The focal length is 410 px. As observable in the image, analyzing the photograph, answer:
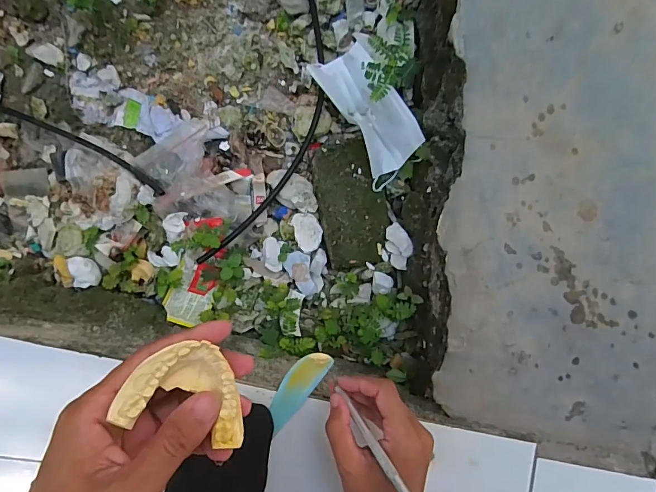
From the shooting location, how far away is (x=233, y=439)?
0.212 meters

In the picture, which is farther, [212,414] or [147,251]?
[147,251]

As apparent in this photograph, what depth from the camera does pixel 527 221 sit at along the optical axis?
1.354 ft

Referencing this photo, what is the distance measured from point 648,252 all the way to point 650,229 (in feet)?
0.077

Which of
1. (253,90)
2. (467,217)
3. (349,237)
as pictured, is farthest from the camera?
(253,90)

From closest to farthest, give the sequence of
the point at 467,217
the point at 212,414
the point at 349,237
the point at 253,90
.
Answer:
the point at 212,414 < the point at 467,217 < the point at 349,237 < the point at 253,90

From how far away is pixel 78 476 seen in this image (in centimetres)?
18.4

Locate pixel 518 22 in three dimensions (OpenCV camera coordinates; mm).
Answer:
(189, -223, 410)

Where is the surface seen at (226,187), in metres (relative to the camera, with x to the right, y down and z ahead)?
(-0.129, -0.074, 0.512)

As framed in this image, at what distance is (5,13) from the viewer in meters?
0.551

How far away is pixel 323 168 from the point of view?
0.506 metres

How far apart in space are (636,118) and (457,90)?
18.3cm

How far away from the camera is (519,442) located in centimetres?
42.2

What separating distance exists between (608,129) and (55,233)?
668mm

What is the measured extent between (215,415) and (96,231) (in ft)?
1.376

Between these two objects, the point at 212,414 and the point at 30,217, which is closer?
the point at 212,414

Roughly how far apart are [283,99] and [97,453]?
47.7 centimetres

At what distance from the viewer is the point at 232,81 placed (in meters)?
0.551

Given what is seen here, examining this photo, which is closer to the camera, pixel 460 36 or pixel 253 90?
pixel 460 36

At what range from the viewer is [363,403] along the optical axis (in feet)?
1.251

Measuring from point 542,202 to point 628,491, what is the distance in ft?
1.025

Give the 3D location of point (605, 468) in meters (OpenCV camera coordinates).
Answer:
(0.277, 0.222, 0.413)

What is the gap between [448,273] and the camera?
41.5 cm
